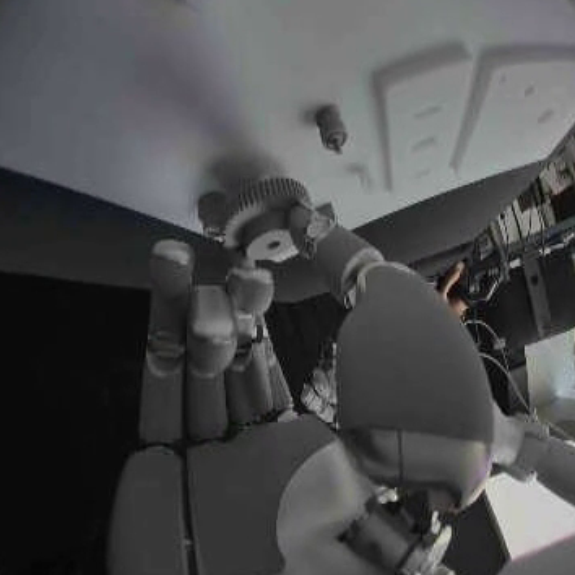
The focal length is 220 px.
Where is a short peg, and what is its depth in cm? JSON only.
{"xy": [330, 124], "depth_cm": 9.5}
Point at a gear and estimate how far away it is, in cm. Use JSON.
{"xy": [263, 213], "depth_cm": 12.7}
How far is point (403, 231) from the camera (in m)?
0.325
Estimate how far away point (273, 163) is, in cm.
12.8
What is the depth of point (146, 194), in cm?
11.5
